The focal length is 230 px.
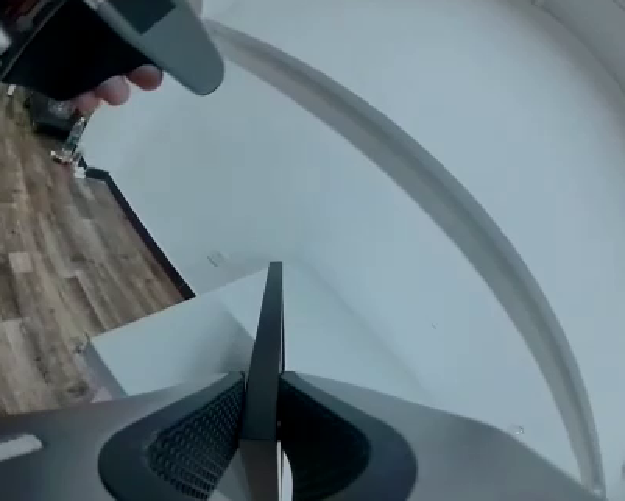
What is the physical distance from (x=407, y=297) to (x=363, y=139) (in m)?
0.798

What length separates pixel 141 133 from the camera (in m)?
1.330

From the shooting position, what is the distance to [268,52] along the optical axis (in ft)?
3.767

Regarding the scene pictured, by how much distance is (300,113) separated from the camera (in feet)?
3.879

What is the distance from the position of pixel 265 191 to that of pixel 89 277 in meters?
0.999

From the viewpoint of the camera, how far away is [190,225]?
1273 millimetres

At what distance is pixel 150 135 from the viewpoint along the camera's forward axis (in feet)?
4.324

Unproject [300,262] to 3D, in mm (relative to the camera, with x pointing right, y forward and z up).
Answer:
(-56, 1078, -57)

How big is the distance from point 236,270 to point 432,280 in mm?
1005

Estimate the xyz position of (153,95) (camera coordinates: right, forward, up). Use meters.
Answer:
(-1.116, 1.317, 1.174)

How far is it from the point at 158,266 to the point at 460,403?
195.0cm

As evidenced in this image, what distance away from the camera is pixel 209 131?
4.123 feet

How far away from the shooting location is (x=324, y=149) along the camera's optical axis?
1.166 meters

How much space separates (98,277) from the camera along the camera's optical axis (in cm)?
85.4

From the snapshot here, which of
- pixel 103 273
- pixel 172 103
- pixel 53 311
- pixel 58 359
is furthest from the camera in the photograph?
pixel 172 103

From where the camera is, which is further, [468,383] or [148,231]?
[148,231]

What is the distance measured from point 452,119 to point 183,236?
5.068 ft

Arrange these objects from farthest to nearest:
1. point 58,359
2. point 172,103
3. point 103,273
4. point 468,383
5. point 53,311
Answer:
point 172,103
point 468,383
point 103,273
point 53,311
point 58,359

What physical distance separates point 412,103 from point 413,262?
2.402ft

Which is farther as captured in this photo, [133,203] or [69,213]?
[133,203]

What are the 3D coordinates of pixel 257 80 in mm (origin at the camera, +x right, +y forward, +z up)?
(-287, 1212, 1019)

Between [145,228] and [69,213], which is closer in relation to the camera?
[69,213]

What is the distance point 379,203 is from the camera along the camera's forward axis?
1.135 m
